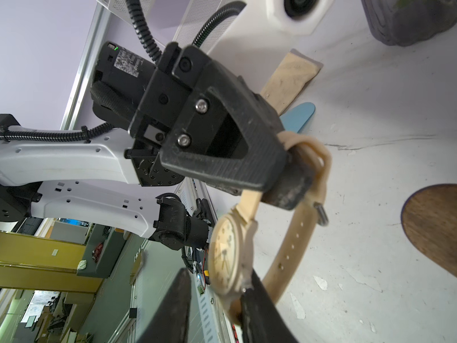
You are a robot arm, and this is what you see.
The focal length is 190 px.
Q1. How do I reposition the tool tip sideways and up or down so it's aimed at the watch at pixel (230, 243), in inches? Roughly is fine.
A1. It needs 0 inches to the right and 1 inch up.

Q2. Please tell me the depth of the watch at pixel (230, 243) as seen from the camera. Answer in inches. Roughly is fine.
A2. Close to 3 inches.

